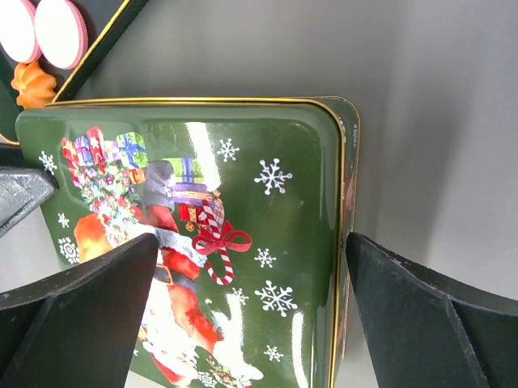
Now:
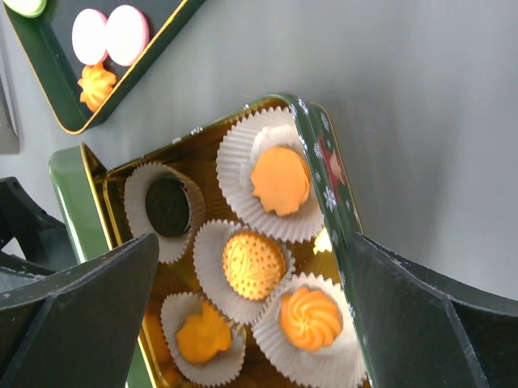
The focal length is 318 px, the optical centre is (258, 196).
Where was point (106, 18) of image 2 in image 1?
[34, 8]
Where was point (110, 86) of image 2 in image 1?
[50, 90]
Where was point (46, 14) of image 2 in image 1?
out of view
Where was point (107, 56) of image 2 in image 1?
[41, 55]
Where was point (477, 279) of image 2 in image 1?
hidden
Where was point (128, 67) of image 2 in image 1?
[69, 70]
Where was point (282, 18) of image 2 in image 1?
[242, 33]
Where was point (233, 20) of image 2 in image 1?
[186, 28]
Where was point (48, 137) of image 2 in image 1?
out of view
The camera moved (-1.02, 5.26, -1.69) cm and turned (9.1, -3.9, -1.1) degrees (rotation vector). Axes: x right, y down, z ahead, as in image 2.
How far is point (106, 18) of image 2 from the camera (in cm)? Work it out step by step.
In image 1: (34, 8)
Lens distortion: small
With the camera's turn undone = (34, 8) rotated by (-9.1, 3.9, 1.1) degrees = (82, 73)
Shift in y = 73 - 18 = 55 px
Pixels from centre = 73 - 196 = -123 px
Depth = (focal length · move down - pixels from centre · move ahead) / shift = (318 · 5.26 - (-123) · (-1.69)) / 55 = (1672.68 - 207.87) / 55 = 1464.81 / 55 = 26.6 cm
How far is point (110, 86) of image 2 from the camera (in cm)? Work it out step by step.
In image 1: (50, 90)
Lens distortion: small
With the camera's turn undone = (50, 90) rotated by (-9.1, 3.9, 1.1) degrees = (88, 143)
Shift in y = 143 - 86 = 57 px
Pixels from centre = 143 - 196 = -53 px
Depth = (focal length · move down - pixels from centre · move ahead) / shift = (318 · 5.26 - (-53) · (-1.69)) / 57 = (1672.68 - 89.57) / 57 = 1583.11 / 57 = 27.8 cm
